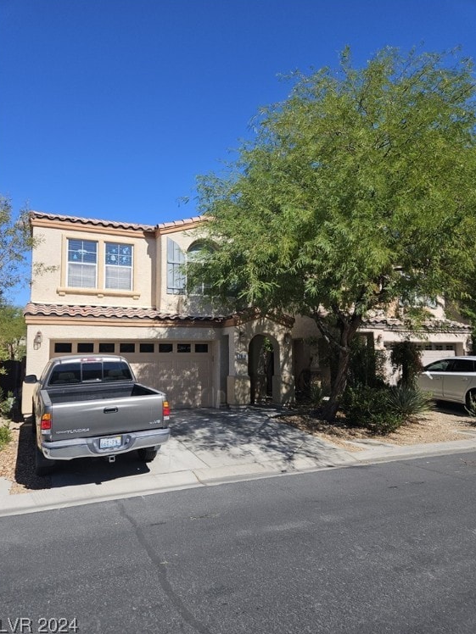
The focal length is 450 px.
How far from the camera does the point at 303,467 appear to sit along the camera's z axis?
8750 millimetres

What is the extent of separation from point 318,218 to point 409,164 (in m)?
2.26

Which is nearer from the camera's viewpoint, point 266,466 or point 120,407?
point 120,407

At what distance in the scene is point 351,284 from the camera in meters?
8.69

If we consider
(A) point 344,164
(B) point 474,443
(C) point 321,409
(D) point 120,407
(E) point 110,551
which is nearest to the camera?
(E) point 110,551

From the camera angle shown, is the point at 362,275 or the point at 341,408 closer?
the point at 362,275

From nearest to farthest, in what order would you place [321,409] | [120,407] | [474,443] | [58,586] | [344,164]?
[58,586], [120,407], [344,164], [474,443], [321,409]

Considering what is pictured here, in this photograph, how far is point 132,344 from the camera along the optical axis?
14.3 metres

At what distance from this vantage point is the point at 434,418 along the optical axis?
1412 cm

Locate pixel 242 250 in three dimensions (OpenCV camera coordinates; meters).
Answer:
(0.09, -1.36, 9.19)

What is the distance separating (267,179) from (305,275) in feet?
7.54

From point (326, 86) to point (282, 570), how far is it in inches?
393

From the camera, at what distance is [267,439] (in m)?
10.6

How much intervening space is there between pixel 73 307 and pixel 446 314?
10.7 m

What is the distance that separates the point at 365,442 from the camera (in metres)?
10.6

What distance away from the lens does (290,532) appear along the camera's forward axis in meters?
5.27

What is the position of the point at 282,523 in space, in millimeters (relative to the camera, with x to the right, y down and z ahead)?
(549, 2573, 5590)

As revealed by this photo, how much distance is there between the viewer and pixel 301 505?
6305mm

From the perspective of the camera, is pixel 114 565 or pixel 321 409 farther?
pixel 321 409

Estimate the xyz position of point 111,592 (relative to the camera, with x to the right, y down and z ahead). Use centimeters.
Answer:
(-111, 243, 394)

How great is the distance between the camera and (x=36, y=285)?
1377 cm

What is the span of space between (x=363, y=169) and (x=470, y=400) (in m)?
9.59

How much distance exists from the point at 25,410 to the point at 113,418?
639cm
